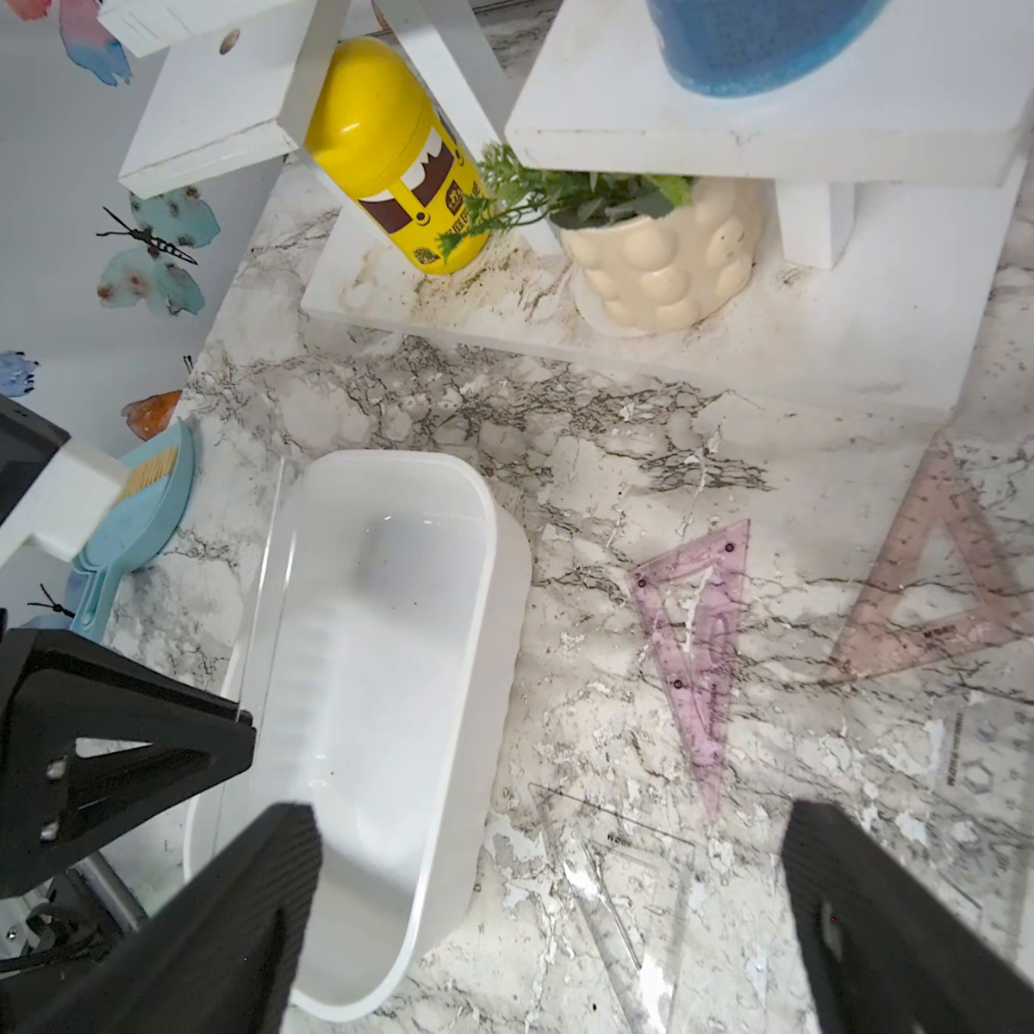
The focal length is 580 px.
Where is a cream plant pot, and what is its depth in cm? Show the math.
Location: (665, 267)
Edge pixels: (591, 290), (761, 228)
Span in pixels = √((761 - 591)² + (290 - 228)²) = 181 px
Real span ≈ 8.6 cm
Distance from the camera = focal length · real span / span in pixels = 580 · 8.6 / 181 = 27.6 cm
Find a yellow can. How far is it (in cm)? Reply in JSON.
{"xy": [378, 138], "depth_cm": 31.5}
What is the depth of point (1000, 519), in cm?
24.2
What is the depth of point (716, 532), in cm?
29.2
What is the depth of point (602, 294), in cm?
30.3
